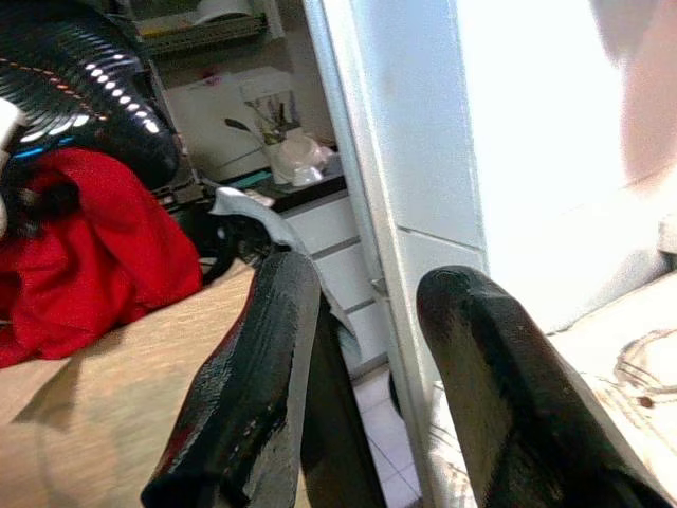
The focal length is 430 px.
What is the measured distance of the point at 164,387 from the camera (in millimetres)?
433

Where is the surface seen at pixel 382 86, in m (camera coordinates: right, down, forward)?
(0.043, -0.143, 0.377)

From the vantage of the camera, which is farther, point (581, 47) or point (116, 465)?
point (116, 465)

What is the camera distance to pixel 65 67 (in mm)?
681

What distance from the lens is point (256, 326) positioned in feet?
0.223

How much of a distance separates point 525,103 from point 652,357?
20.6cm

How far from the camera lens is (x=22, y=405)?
1.181 feet

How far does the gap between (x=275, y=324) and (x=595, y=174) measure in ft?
1.272

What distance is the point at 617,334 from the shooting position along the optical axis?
1.079 feet

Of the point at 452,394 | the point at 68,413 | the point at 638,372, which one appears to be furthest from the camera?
the point at 68,413

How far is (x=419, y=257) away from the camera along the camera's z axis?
0.427 metres

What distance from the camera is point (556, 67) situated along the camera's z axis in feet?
1.055

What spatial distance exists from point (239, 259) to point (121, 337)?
164 mm

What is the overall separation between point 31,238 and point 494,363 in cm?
41.2

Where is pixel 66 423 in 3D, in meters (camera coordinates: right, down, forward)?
(-0.252, 0.166, 0.399)

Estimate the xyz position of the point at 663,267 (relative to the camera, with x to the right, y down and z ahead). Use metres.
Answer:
(0.343, 0.020, 0.436)

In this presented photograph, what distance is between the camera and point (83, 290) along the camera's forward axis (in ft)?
1.262

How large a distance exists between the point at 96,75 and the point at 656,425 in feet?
2.724

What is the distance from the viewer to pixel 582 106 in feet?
1.122

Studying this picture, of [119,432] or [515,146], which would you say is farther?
[119,432]

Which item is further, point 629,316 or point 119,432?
point 119,432

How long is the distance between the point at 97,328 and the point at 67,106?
467 millimetres

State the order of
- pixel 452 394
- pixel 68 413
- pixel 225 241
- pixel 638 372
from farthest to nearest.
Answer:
pixel 225 241 > pixel 68 413 > pixel 638 372 > pixel 452 394
